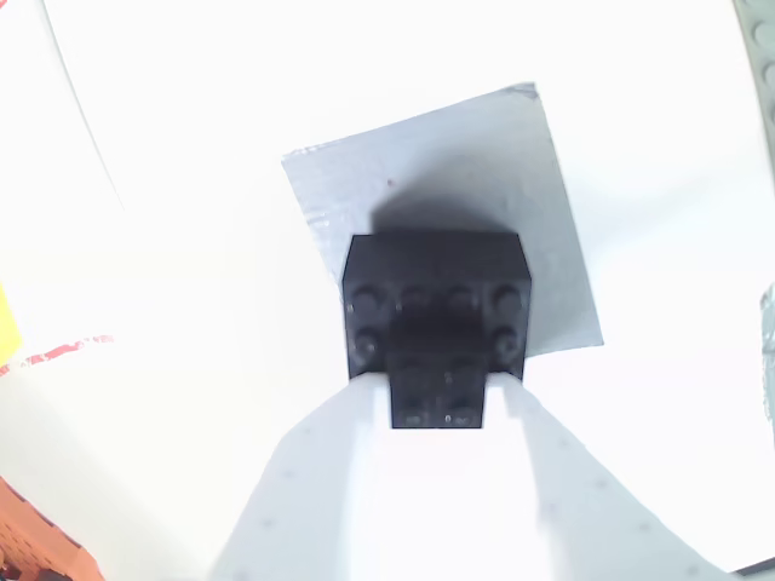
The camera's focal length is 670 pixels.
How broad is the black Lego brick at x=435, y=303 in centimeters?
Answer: 3.1
